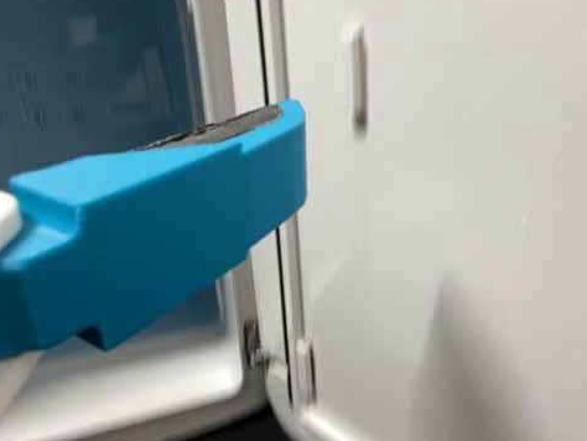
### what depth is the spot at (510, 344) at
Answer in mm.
Maybe 209 mm.

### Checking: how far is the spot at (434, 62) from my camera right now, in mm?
I'd estimate 196 mm.

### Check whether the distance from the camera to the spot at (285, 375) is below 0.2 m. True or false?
False.

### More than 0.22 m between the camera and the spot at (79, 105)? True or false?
True.

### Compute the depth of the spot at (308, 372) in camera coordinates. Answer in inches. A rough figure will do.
It's roughly 13 in from the lens.

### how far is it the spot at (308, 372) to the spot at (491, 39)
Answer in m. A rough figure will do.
Close to 0.22 m.

